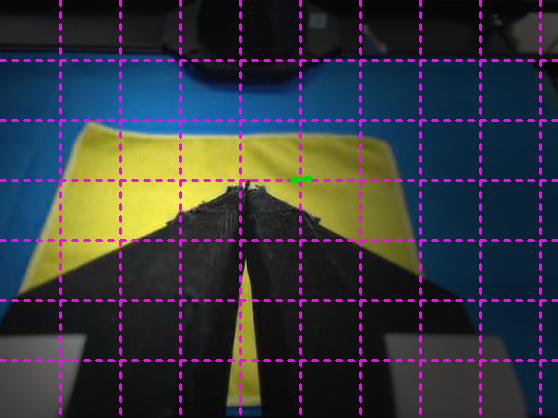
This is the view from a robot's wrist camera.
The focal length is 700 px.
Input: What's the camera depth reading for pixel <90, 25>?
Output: 829 mm
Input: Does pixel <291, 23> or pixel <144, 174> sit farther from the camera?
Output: pixel <291, 23>
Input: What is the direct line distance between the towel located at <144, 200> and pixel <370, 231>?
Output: 185 mm
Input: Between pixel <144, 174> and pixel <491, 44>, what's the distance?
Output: 468 mm
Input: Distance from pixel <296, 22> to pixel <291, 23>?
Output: 9 mm
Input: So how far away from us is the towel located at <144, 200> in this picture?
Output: 569 mm
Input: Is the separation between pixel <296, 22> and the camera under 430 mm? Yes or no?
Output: no
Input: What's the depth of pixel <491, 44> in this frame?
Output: 834 mm
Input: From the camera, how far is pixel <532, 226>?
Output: 580 mm
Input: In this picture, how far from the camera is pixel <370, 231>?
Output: 550 mm
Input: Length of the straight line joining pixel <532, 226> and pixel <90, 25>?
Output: 557 mm
